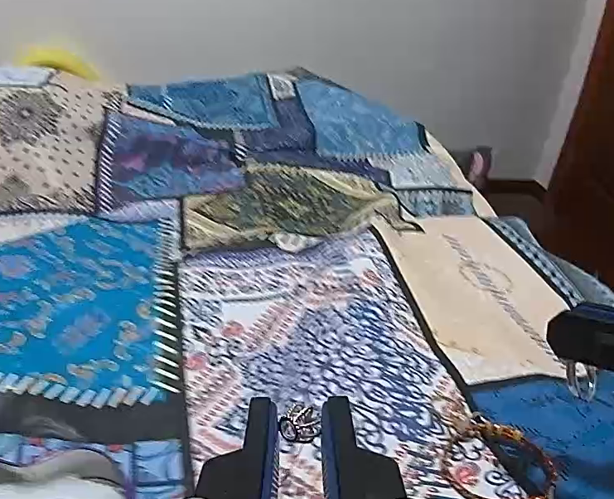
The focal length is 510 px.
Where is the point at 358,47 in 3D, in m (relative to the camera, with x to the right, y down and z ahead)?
(0.173, -0.682, 1.622)

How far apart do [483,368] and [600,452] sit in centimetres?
9.2

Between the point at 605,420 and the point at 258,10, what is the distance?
4.855ft

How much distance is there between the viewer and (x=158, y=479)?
24.0 cm

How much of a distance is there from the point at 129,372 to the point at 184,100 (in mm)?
586

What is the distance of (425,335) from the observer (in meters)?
0.322

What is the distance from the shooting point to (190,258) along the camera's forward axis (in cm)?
40.5

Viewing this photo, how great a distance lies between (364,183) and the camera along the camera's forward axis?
62.7 cm

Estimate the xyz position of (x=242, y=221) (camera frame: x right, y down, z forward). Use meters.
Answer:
(-0.064, -0.028, 0.504)

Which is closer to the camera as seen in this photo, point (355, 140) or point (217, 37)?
point (355, 140)

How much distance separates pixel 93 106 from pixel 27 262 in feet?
1.204

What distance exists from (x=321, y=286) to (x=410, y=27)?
1553 millimetres

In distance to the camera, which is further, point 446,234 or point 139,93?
point 139,93

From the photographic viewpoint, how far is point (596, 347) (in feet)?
0.540

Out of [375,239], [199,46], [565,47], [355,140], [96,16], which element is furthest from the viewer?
[565,47]

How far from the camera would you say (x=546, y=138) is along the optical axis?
2190 millimetres

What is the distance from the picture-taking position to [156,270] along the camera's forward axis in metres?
0.387

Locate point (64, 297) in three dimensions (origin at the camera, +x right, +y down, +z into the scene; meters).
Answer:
(-0.173, 0.032, 0.334)

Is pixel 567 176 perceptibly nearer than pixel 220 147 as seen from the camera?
No

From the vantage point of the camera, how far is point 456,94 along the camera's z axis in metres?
1.875

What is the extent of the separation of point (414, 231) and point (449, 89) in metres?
1.551

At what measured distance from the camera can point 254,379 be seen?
309 millimetres

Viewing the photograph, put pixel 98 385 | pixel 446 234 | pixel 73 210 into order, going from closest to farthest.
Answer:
pixel 98 385 < pixel 446 234 < pixel 73 210
